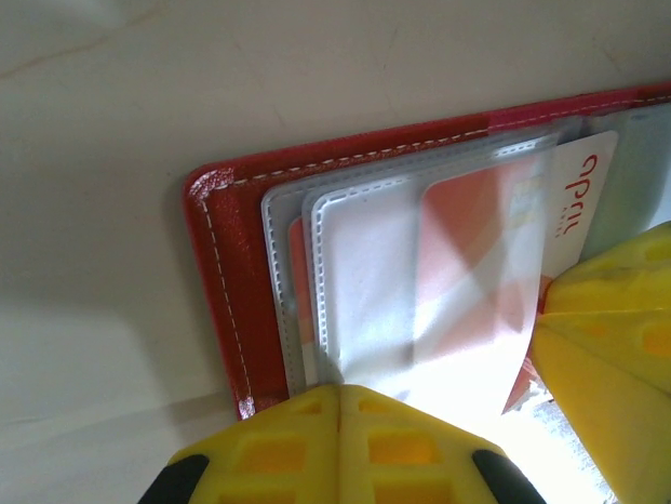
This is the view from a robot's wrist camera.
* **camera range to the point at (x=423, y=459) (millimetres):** 71
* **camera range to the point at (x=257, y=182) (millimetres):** 69
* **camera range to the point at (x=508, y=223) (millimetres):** 98
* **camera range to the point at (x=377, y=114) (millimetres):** 76
